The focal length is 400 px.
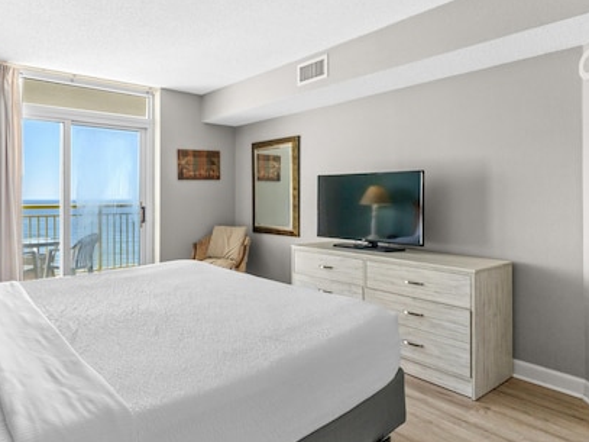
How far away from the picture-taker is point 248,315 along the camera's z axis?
6.30 feet

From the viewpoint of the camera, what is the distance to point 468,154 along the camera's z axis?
3.36 m

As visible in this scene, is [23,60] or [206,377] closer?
[206,377]

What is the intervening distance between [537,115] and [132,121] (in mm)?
3943

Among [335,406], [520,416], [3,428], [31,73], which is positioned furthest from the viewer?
[31,73]

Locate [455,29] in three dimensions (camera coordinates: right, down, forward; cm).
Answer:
(104, -128, 281)

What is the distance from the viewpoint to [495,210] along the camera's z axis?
323cm

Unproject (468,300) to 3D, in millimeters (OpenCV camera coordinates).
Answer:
(1099, 513, 2814)

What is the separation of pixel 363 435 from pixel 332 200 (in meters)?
2.45

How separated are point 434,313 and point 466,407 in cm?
59

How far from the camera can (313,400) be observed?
1502 mm

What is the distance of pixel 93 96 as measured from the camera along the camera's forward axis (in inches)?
164

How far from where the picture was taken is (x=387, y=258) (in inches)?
128

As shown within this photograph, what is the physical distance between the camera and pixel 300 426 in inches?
56.9

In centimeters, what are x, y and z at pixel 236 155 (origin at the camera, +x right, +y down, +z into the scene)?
(-83, -91, 542)

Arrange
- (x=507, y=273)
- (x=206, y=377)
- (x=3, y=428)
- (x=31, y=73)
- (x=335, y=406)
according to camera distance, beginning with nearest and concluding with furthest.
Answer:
(x=3, y=428)
(x=206, y=377)
(x=335, y=406)
(x=507, y=273)
(x=31, y=73)

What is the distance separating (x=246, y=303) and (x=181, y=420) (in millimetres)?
1025

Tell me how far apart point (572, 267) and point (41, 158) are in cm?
472

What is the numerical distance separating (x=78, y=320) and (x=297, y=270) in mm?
2418

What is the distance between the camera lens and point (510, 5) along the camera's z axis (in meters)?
2.58

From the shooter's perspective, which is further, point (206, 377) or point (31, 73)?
point (31, 73)

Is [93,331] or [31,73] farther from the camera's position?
[31,73]

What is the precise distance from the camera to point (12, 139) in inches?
138
